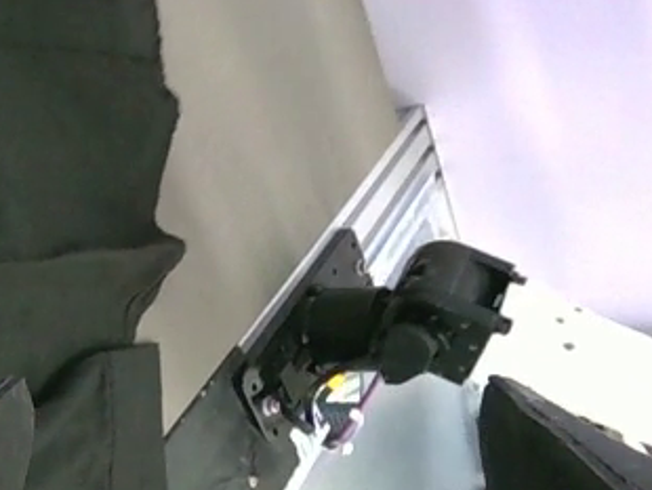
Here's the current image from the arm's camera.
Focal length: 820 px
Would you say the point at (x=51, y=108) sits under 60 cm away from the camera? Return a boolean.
true
